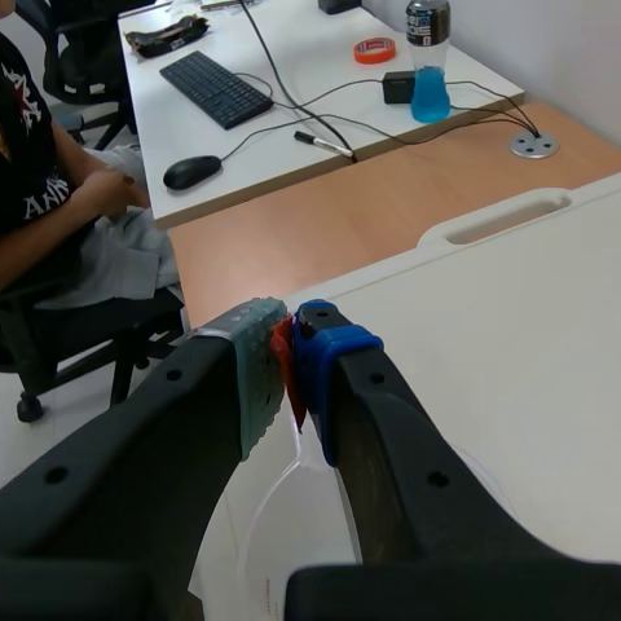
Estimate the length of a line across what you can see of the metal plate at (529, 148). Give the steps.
Actual size ≈ 7.0 cm
Edges: (511, 142), (558, 148)
Apparent size = √((558 − 511)² + (148 − 142)²) = 47 px
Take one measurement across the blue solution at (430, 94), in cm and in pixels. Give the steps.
Actual size ≈ 5.4 cm
Edges: (414, 94), (446, 94)
Apparent size = 446 − 414 = 32 px
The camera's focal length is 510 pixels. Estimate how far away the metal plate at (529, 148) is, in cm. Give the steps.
Depth = focal length × actual size / apparent size = 510 × 7.0 / 47 = 76.0 cm
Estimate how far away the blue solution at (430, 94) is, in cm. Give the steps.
Depth = focal length × actual size / apparent size = 510 × 5.4 / 32 = 86.1 cm
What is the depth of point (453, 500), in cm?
6.3
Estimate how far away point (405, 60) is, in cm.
102.7
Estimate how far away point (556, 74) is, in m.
0.82
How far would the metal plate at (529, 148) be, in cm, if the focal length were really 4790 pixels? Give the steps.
Depth = focal length × actual size / apparent size = 4790 × 7.0 / 47 = 713.4 cm
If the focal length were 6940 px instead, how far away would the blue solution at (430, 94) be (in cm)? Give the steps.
Depth = focal length × actual size / apparent size = 6940 × 5.4 / 32 = 1171.1 cm
